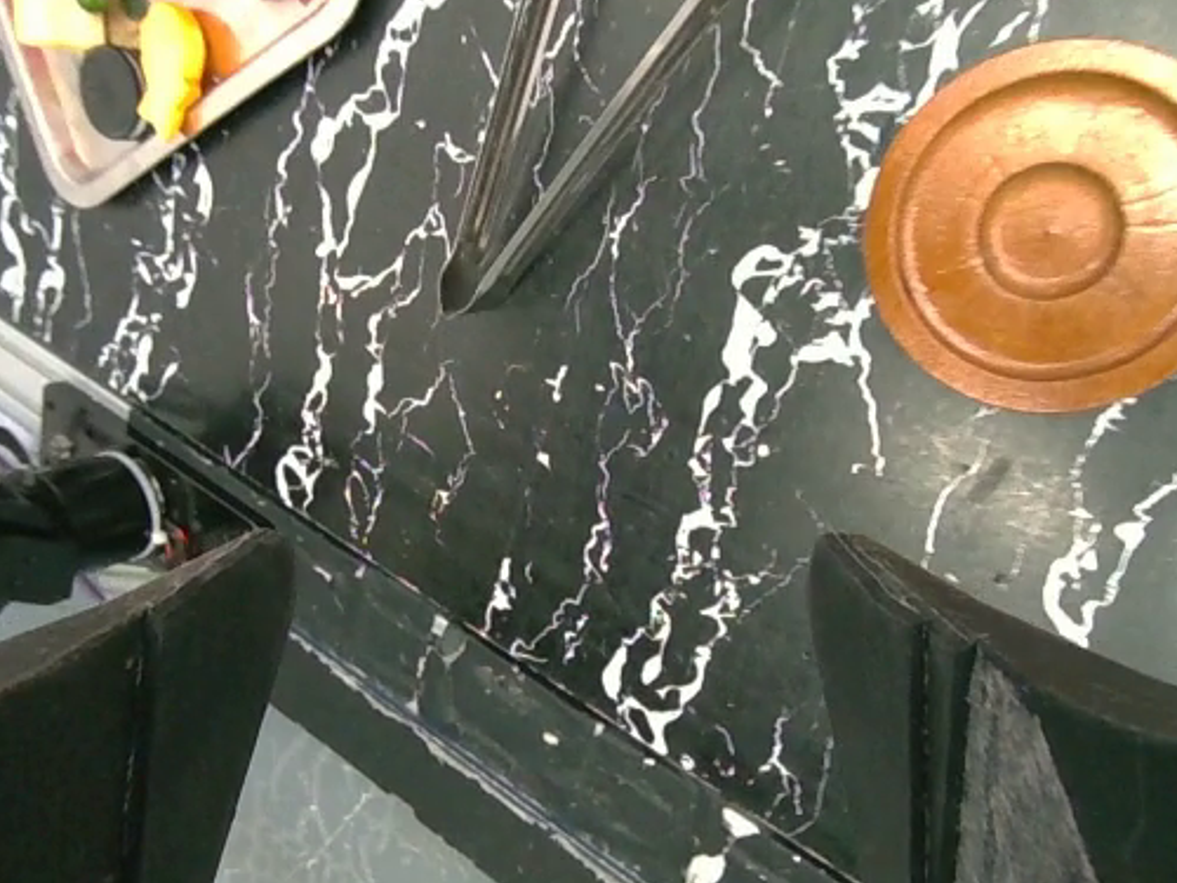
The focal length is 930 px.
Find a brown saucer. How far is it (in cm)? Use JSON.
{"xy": [1065, 234], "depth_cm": 27.7}
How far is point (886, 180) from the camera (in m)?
0.297
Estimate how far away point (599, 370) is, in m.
0.374
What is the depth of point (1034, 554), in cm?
30.6
